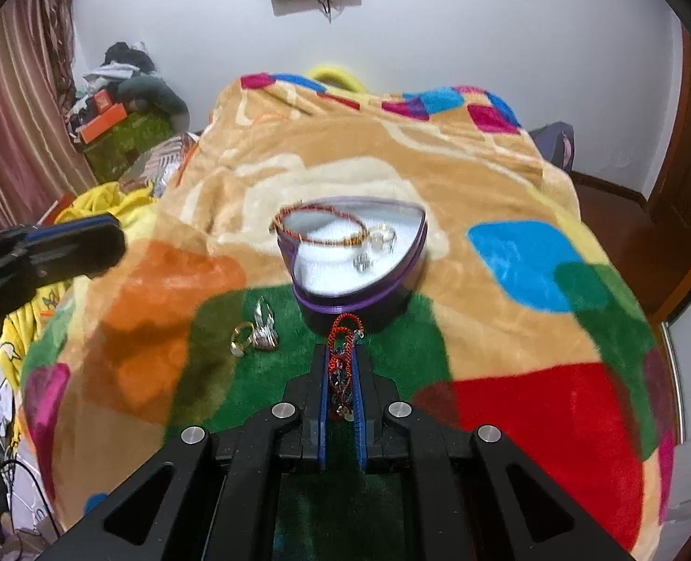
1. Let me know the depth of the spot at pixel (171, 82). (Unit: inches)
46.5
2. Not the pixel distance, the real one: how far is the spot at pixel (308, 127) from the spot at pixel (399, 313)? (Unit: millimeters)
296
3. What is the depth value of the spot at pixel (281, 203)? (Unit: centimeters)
27.1
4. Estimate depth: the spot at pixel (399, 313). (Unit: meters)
0.166
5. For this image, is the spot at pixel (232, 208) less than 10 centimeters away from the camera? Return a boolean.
false
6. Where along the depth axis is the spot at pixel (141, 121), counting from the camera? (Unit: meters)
1.143
